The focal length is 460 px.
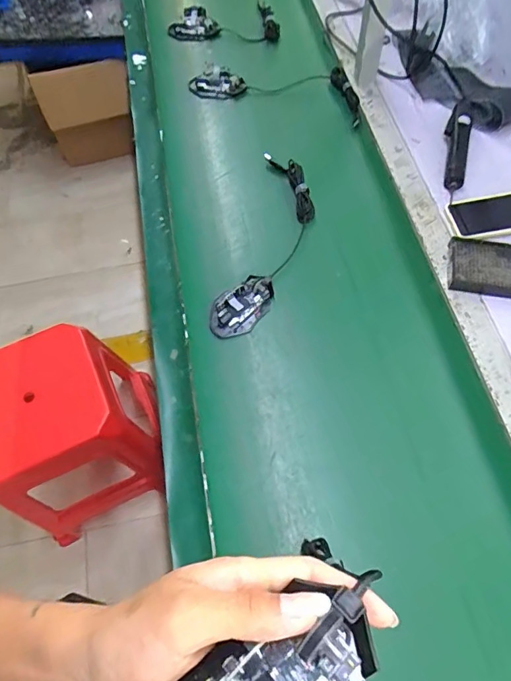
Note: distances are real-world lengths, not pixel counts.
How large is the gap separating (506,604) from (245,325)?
46.1cm

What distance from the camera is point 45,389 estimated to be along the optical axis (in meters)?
0.935

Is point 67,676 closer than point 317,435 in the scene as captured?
Yes

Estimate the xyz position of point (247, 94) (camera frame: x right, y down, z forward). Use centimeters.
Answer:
(-1.6, -49.2, 91.2)

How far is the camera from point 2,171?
5.729ft

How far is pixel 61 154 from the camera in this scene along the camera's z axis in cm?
176.1

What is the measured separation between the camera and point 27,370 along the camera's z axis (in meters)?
0.948

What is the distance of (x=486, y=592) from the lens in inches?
19.47

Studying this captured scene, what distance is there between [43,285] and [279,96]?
41.94 inches

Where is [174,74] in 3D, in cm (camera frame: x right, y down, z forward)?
(-17.0, -55.9, 95.7)

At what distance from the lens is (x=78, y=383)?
37.06 inches

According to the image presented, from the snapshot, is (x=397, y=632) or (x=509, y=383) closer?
(x=397, y=632)

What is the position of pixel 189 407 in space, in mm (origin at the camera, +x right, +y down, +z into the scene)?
(-91, 93, 635)

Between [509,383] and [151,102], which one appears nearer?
[509,383]

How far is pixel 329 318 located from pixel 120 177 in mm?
1382

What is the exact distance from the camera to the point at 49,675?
0.743ft

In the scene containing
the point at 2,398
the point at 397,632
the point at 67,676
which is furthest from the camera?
the point at 2,398

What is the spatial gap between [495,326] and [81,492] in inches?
38.17

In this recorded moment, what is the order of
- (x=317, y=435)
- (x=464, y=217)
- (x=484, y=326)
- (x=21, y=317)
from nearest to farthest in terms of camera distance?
(x=317, y=435), (x=484, y=326), (x=464, y=217), (x=21, y=317)

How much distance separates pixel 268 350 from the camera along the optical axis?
0.669 meters

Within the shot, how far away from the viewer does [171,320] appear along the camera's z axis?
2.274 ft

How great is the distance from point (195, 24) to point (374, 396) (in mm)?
920

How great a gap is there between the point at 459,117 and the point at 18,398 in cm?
99.7
